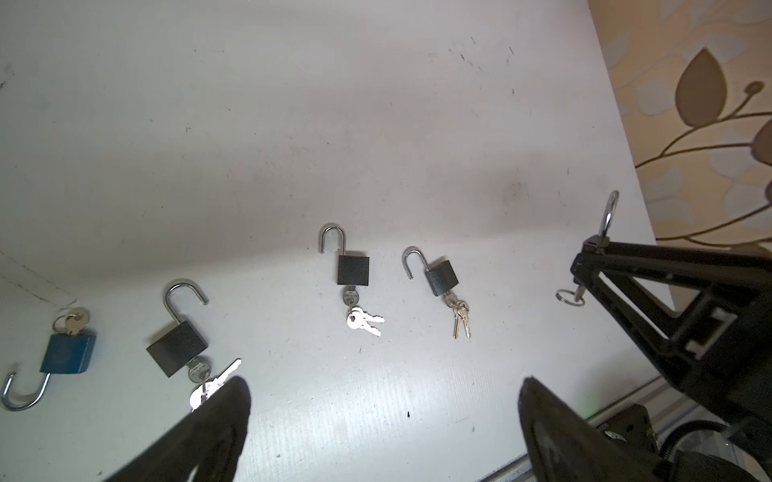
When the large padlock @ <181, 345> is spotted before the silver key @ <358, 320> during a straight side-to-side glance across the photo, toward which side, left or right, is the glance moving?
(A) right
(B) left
A
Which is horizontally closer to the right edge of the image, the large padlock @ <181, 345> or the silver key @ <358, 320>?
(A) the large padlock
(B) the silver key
B
